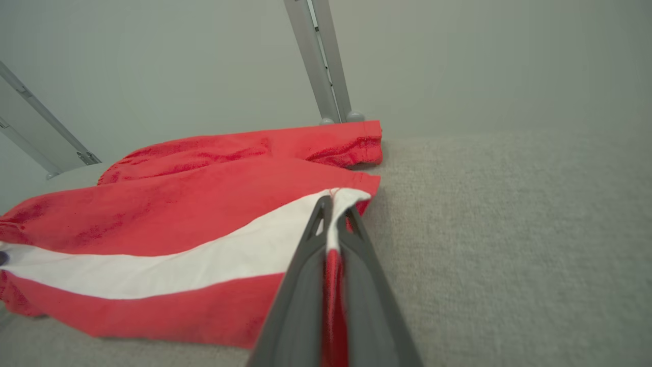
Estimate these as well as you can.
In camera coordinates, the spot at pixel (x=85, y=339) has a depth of 0.151 metres.
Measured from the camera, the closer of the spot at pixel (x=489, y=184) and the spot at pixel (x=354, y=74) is the spot at pixel (x=489, y=184).
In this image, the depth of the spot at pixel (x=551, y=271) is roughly 0.116 metres.
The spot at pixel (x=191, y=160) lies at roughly 0.241 metres from the camera.
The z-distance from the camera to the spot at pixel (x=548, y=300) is 0.108 metres.
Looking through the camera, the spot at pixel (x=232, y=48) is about 0.515 metres away.
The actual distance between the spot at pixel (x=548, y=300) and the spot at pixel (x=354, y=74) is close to 0.475 metres.
